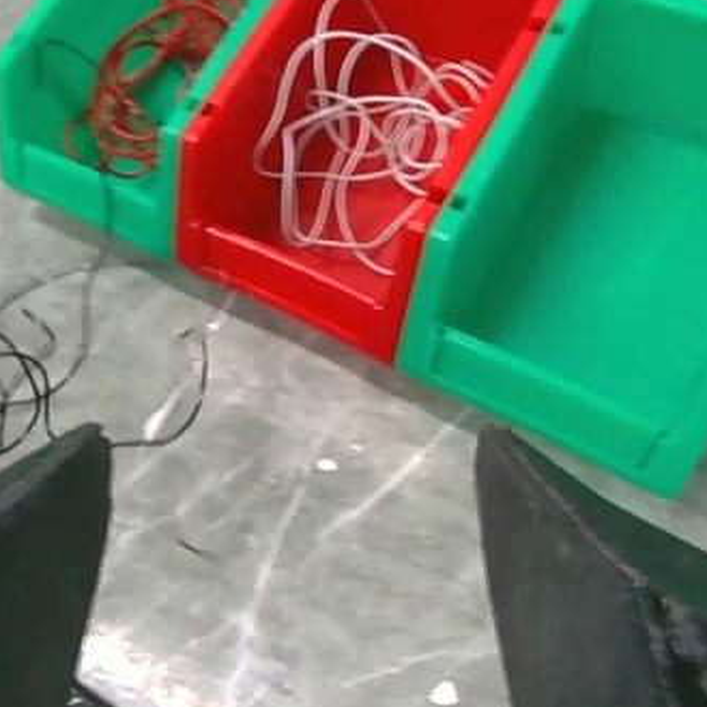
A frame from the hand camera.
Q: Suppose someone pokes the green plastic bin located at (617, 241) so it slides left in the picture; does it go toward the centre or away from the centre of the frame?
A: toward the centre
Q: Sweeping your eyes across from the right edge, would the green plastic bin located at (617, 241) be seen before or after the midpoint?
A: before
